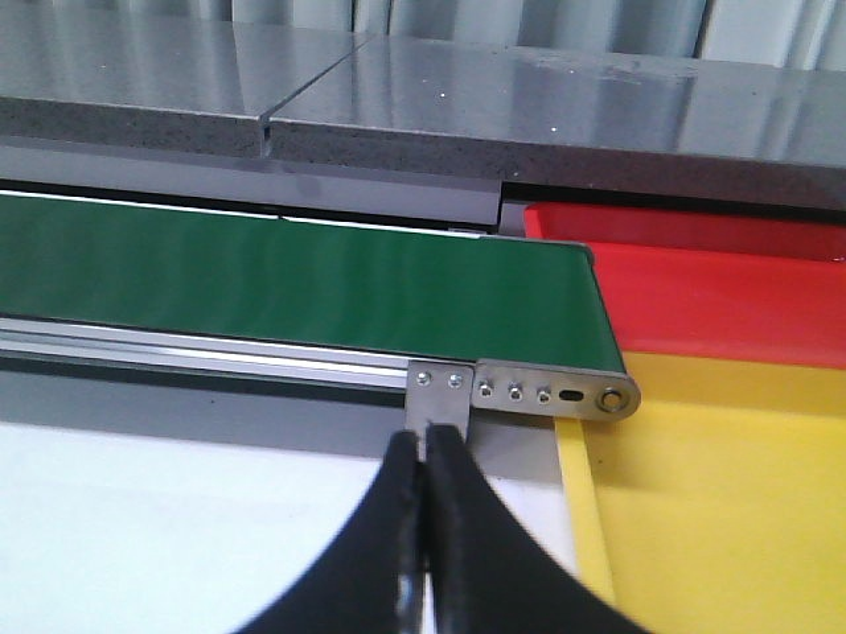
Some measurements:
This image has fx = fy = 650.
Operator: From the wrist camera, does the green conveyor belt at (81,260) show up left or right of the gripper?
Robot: left
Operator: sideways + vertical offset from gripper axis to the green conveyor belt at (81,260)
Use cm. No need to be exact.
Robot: 21cm left / 4cm down
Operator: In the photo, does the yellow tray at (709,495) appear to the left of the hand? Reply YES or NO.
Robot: NO
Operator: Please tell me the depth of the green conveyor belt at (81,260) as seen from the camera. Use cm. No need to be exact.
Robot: 39cm
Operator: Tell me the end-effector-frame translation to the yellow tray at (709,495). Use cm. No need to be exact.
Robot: 15cm right / 14cm down / 19cm forward
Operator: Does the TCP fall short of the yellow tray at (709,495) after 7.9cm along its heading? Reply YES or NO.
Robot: YES
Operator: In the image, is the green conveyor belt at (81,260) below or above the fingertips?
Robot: above
